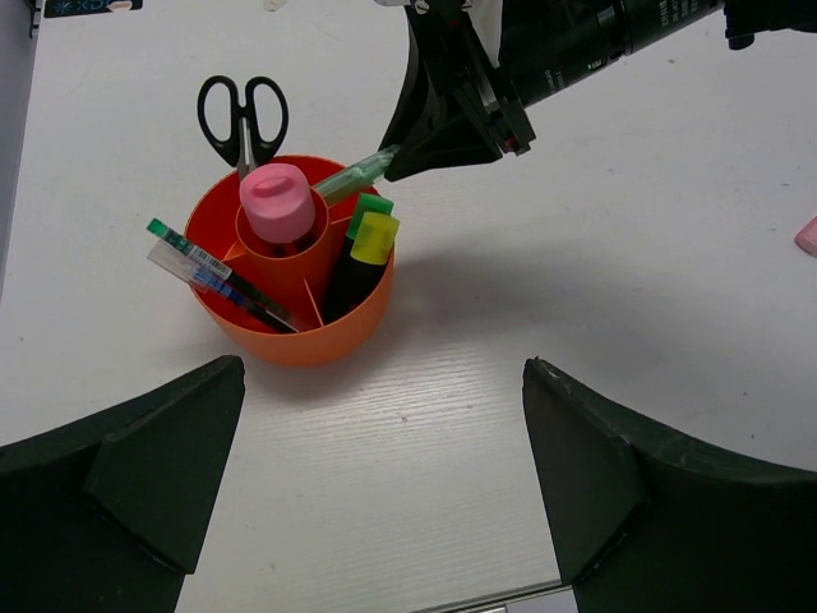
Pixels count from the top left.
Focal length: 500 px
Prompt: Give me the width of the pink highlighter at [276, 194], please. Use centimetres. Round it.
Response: 4 centimetres

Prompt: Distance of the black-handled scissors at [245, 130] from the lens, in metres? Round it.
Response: 0.36 metres

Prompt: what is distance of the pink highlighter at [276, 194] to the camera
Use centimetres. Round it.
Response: 30 centimetres

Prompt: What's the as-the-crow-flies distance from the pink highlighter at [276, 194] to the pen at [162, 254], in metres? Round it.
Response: 0.09 metres

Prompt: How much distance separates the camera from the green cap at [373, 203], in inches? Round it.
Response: 14 inches

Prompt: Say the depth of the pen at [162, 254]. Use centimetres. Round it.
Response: 32 centimetres

